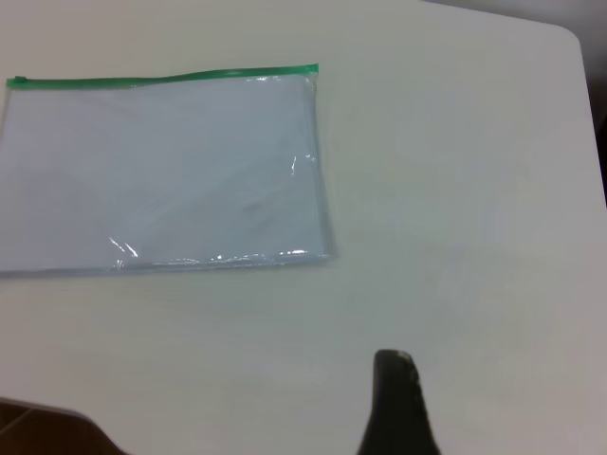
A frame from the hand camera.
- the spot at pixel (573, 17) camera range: 28.8 inches
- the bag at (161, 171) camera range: 21.9 inches
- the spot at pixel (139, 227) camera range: 20.6 inches
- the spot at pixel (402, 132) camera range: 24.0 inches
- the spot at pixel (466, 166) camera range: 23.4 inches
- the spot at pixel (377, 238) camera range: 21.3 inches
